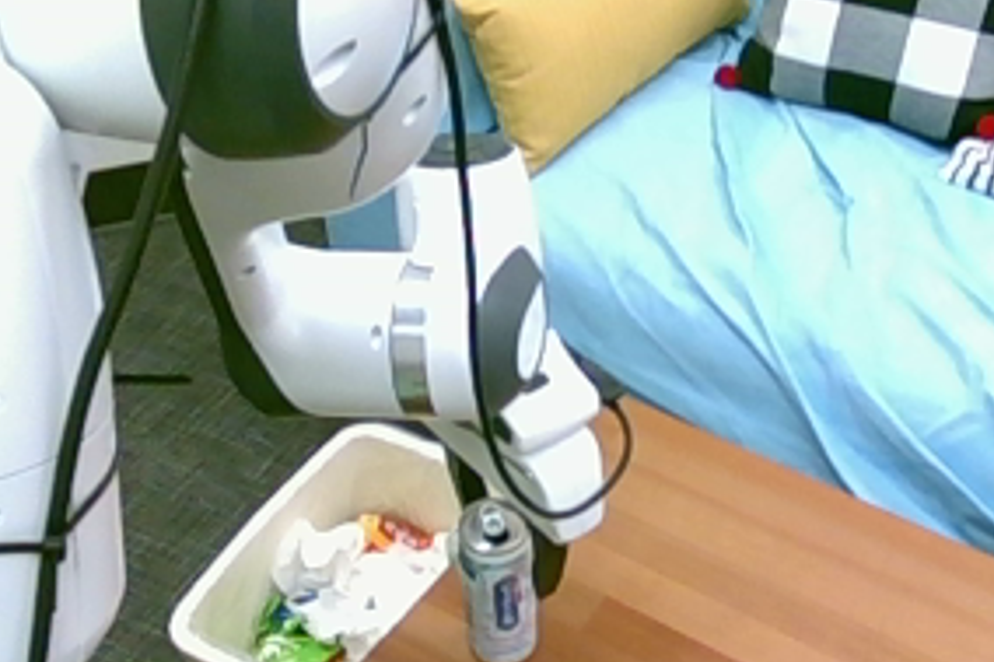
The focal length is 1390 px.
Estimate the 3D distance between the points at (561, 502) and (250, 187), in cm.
34.8
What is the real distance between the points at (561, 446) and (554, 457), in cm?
0.9
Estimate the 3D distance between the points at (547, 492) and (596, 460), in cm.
3.9
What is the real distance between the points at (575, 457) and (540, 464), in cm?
2.5
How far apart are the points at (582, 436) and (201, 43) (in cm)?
53.9
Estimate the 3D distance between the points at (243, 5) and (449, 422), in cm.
62.6
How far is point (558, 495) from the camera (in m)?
0.899
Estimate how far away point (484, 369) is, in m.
0.773
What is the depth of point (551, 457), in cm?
89.0
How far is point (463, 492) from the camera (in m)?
1.056
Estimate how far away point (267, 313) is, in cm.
75.1
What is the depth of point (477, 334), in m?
0.767
